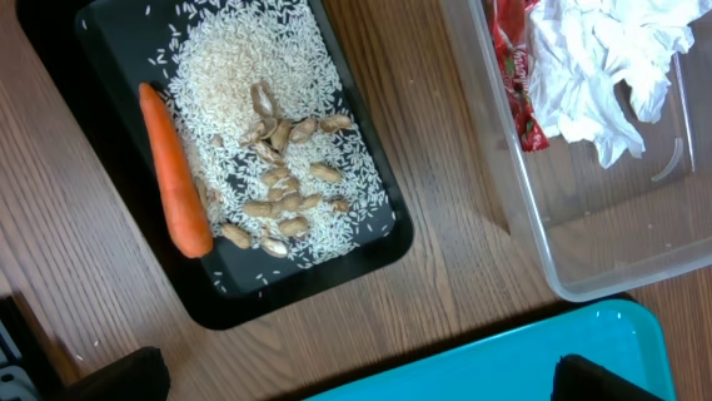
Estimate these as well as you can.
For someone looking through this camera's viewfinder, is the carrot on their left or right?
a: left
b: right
a
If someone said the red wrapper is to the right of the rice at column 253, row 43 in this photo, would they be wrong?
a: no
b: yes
a
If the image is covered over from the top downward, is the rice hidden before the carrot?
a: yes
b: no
a
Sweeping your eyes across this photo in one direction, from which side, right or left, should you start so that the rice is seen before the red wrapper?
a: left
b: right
a
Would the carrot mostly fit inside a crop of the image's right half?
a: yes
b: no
b
